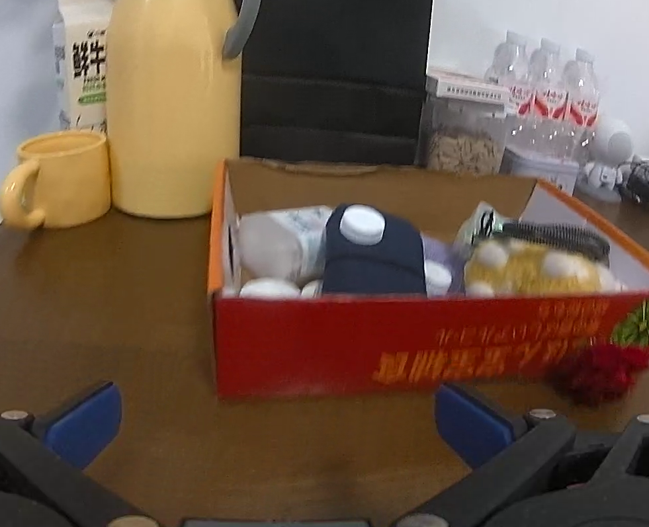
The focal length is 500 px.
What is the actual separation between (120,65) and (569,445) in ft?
1.501

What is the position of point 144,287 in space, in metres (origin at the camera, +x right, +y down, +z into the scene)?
(-0.137, 0.018, 0.360)

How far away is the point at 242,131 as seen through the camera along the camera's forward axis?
23.02 inches

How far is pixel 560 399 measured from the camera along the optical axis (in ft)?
0.941

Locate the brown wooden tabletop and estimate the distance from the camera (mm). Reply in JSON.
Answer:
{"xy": [71, 311], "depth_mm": 320}

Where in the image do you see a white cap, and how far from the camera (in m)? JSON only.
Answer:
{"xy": [362, 225], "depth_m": 0.328}

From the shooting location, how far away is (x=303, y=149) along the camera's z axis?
0.600 metres

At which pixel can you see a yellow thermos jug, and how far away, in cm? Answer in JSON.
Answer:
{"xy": [176, 86], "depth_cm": 41.6}

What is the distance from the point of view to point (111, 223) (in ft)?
1.481

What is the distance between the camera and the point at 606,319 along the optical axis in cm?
28.3

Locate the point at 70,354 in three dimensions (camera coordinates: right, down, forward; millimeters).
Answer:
(-160, 58, 281)

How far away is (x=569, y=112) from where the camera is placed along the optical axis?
0.664 metres

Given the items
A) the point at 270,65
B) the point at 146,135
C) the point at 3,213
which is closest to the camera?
the point at 3,213

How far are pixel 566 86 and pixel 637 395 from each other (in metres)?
0.542

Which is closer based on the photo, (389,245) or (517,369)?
(517,369)

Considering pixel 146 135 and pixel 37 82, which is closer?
pixel 146 135

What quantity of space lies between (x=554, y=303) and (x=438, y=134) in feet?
1.256

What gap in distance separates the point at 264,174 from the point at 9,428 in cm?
37.3

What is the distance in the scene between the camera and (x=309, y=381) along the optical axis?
0.868 ft

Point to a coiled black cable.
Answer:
[560,236]

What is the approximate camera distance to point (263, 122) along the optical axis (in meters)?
0.584

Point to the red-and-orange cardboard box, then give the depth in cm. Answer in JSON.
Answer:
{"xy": [441, 344], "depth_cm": 26.5}
